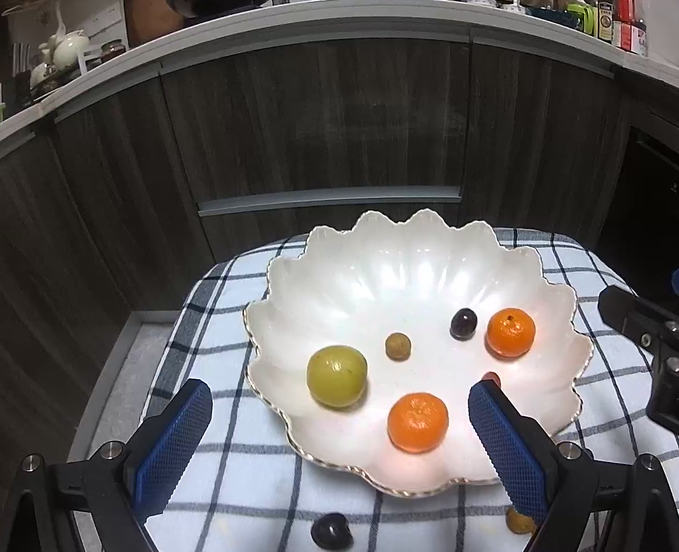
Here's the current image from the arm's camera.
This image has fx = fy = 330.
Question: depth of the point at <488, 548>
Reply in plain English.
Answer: About 151 millimeters.

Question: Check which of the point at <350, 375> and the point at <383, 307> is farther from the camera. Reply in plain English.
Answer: The point at <383, 307>, I'd say.

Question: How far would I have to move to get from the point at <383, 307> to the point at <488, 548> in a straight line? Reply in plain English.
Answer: ~247 millimeters

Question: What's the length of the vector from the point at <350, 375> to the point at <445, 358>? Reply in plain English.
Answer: They're about 102 millimeters apart.

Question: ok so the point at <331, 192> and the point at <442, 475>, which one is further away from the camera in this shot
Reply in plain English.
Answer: the point at <331, 192>

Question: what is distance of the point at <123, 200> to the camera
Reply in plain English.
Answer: Roughly 672 millimeters from the viewpoint.

